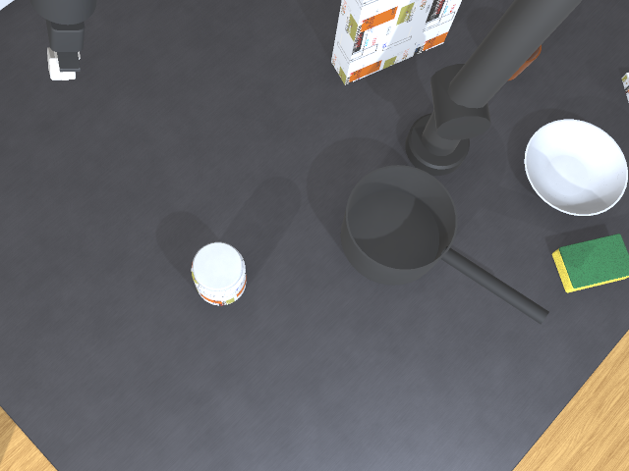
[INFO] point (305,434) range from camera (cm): 104
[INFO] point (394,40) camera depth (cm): 116
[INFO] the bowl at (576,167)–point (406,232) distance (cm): 32
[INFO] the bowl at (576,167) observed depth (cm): 120
